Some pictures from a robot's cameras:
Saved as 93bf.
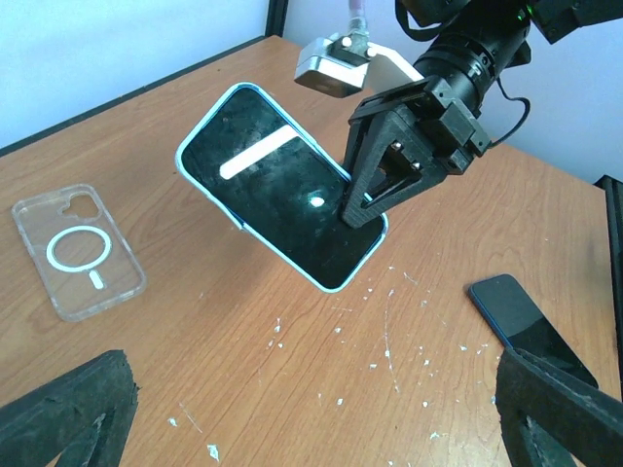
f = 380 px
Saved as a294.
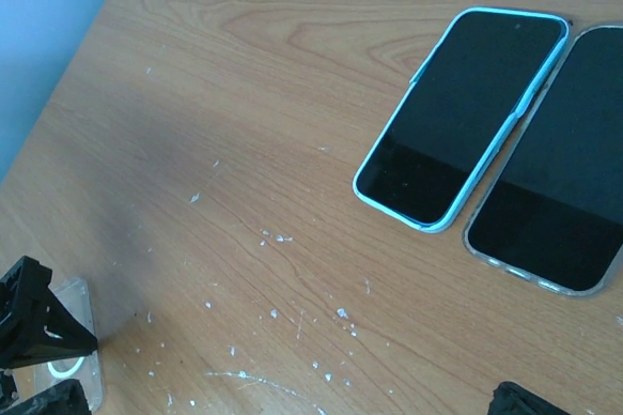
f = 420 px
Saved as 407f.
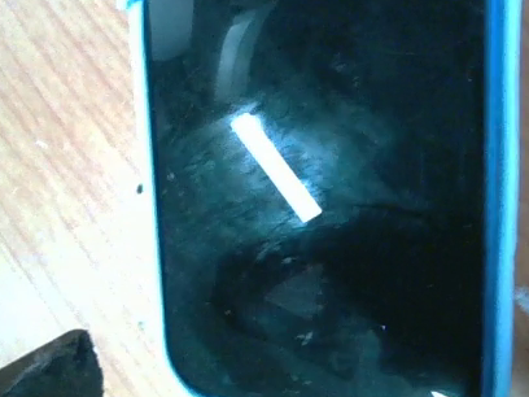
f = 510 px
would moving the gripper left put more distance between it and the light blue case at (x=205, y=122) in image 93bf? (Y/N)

N.

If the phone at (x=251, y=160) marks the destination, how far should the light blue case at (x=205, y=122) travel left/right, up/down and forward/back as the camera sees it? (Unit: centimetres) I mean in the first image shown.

Right 2.7 cm; down 2.1 cm; forward 1.2 cm.

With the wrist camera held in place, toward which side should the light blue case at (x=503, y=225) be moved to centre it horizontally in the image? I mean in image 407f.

Left.

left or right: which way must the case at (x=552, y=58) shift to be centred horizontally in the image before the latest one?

Left.

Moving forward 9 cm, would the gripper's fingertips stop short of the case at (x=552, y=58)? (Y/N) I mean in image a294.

Y.

